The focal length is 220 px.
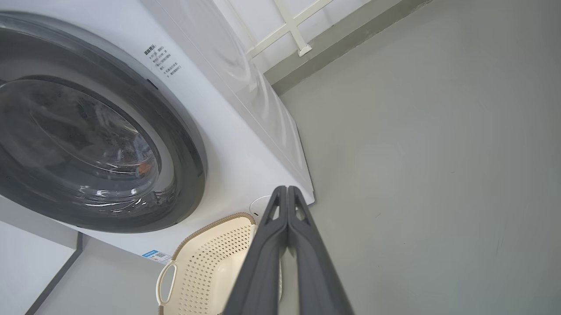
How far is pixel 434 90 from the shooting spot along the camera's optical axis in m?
0.555

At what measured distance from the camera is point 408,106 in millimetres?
575

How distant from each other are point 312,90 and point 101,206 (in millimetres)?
816

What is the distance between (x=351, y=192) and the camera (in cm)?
51.0

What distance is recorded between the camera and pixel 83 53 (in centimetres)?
24.9

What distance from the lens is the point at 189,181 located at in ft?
1.285

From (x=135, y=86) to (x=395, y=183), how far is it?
0.504 metres

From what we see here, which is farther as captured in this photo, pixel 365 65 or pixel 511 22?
pixel 365 65

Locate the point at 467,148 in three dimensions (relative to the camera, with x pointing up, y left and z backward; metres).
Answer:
(0.016, -0.377, -0.419)

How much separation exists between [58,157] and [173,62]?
391 mm

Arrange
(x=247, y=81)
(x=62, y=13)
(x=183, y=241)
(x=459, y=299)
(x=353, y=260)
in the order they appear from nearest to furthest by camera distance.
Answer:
1. (x=62, y=13)
2. (x=459, y=299)
3. (x=353, y=260)
4. (x=247, y=81)
5. (x=183, y=241)

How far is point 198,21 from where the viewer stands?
0.386 metres

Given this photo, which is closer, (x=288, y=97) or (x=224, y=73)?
(x=224, y=73)

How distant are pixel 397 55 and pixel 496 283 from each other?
72.3 centimetres

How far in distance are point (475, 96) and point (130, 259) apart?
132.7cm

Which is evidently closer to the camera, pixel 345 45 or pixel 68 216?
pixel 68 216

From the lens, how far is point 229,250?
1.940 ft

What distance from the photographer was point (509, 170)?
35.1cm

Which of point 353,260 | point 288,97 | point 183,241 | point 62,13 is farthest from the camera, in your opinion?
point 288,97

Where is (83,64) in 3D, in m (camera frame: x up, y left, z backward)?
(0.116, 0.251, -0.259)

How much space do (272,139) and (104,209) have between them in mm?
414

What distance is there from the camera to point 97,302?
0.863 meters

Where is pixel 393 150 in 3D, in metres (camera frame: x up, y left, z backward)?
(0.013, -0.276, -0.516)
